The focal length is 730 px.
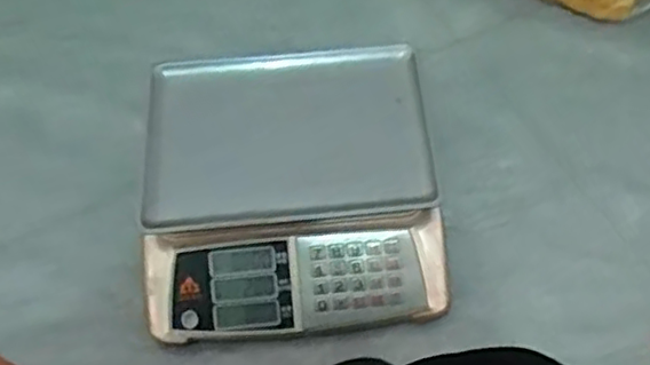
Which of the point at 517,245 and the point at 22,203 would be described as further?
the point at 22,203

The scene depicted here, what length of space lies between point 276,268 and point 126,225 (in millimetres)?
222

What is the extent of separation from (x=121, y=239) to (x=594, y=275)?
1.892ft

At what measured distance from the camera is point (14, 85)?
3.695ft

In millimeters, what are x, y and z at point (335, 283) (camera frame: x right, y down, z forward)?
(14, 115, 820)

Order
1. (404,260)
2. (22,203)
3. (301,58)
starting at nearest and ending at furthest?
(404,260) → (301,58) → (22,203)

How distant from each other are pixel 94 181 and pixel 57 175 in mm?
66

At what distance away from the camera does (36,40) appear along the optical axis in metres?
1.14

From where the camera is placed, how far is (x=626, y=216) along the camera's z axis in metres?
0.88

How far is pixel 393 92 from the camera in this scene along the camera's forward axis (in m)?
0.89

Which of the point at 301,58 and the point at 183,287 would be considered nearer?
the point at 183,287

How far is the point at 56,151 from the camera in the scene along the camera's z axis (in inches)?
41.41

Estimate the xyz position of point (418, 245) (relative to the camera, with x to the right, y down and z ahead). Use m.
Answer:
(0.107, 0.072, 0.819)

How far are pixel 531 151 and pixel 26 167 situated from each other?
0.69 metres

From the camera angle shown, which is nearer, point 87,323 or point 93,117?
point 87,323

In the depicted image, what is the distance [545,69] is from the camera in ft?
3.40

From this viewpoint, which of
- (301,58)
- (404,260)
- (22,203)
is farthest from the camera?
(22,203)

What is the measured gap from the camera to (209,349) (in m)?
0.85

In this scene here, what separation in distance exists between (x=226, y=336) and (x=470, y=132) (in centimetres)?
41.2

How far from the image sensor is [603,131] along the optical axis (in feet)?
3.17

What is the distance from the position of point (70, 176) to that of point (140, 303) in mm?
238

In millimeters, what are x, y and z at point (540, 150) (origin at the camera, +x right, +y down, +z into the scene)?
(293, -43, 963)

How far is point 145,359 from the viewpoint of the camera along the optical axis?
0.85 metres
